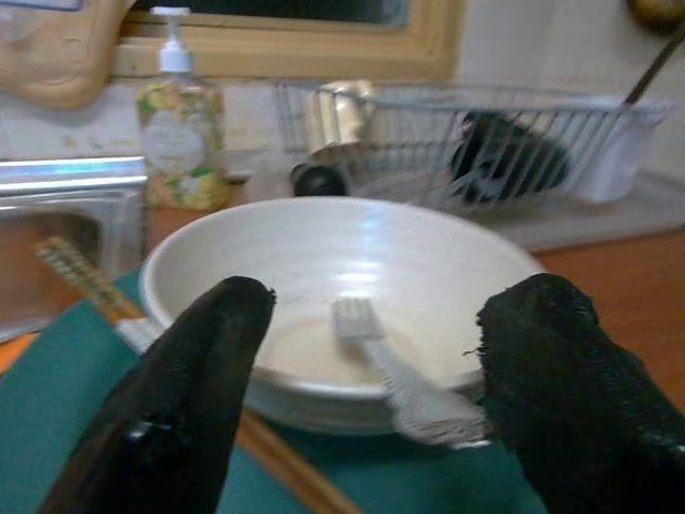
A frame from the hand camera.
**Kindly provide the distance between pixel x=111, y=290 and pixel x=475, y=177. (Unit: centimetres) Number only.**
32.7

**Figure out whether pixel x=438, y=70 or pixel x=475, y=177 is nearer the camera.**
pixel x=475, y=177

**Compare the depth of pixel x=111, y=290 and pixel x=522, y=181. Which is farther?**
pixel x=522, y=181

